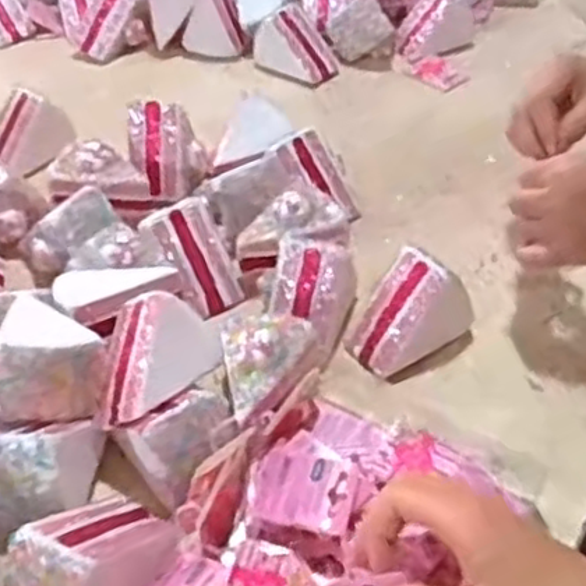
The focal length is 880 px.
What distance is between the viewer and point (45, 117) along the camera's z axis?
31.51 inches

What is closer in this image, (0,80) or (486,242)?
(486,242)

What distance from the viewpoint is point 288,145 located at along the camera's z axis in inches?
28.89

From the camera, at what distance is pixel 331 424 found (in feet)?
1.87

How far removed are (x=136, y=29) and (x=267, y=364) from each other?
0.55 metres

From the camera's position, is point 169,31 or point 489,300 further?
point 169,31

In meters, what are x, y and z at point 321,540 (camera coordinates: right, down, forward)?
(0.017, 0.139, 0.512)

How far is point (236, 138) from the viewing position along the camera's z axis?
0.76 m

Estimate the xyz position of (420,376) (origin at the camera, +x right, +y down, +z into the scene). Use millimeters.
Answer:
(88, 56, 609)

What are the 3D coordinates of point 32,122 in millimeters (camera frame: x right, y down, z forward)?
(-233, -154, 794)

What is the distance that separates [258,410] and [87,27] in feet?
2.02

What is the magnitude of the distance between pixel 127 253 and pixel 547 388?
12.35 inches

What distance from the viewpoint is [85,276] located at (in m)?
0.63

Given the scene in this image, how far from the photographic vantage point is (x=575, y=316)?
66.1cm

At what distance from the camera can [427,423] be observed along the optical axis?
1.895ft

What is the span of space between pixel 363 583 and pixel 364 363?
0.707 feet

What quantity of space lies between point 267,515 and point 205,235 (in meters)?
0.24

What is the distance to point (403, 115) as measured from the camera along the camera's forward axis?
34.54 inches

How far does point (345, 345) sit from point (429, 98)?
1.161 ft

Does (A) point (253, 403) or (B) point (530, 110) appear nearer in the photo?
(A) point (253, 403)

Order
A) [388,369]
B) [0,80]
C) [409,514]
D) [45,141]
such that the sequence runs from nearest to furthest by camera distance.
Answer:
[409,514], [388,369], [45,141], [0,80]

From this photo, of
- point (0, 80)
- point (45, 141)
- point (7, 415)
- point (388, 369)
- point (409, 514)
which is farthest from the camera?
point (0, 80)

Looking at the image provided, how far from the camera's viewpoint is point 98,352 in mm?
558
